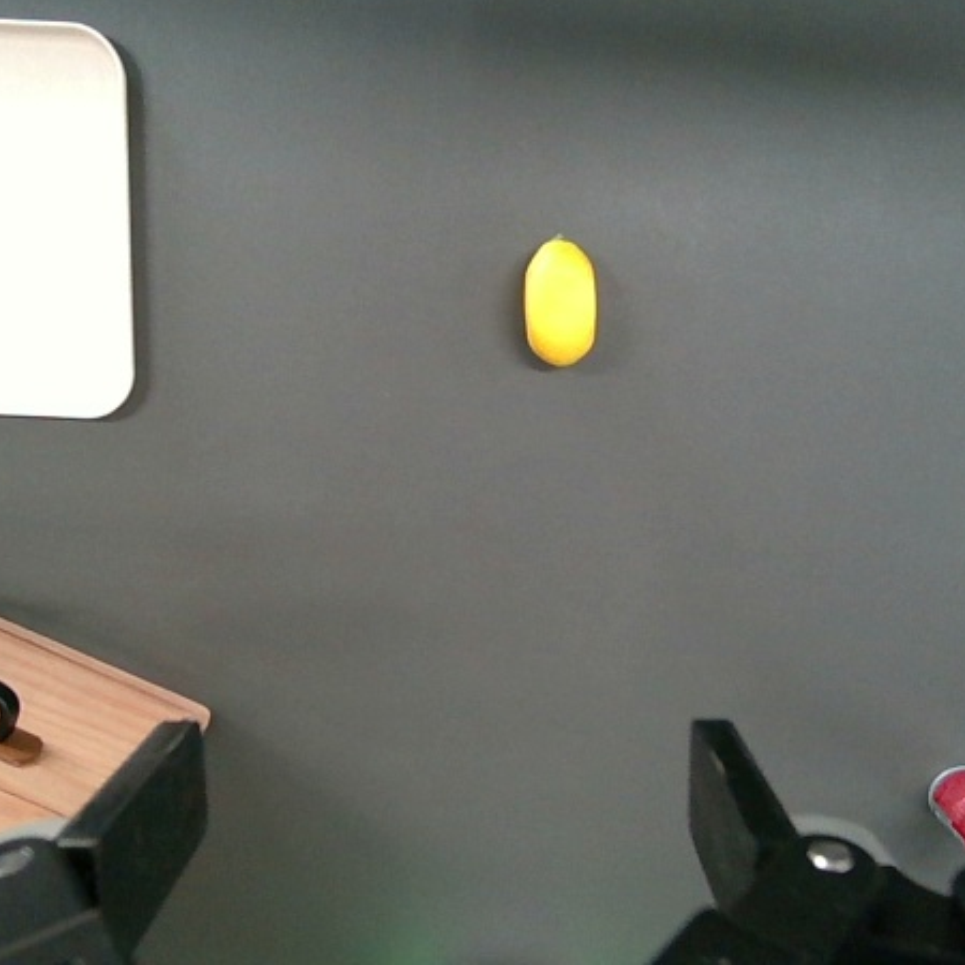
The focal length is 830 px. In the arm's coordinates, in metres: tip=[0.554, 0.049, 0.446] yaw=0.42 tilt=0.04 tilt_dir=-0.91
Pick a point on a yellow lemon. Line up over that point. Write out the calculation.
Yellow lemon: at (560, 301)
Spot straight below the gripper: (474, 423)
Error right in the picture ≈ 0.060 m
Error up in the picture ≈ 0.086 m
Picture right, in the arm's axes = (cos(yaw), sin(yaw)) = (cos(0.42), sin(0.42)) = (0.913, 0.408)
Picture up, in the arm's axes = (-sin(yaw), cos(yaw)) = (-0.408, 0.913)
Move = error right × picture right + error up × picture up = 0.060 × (0.913, 0.408) + 0.086 × (-0.408, 0.913) = (0.020, 0.103) m
Target = tip + move = (0.554, 0.049) + (0.020, 0.103) = (0.574, 0.152) m
Distance to move = √(0.020² + 0.103²) = 0.105 m
Lined up already (within 0.02 m)? 0.105 ≥ 0.02, so no
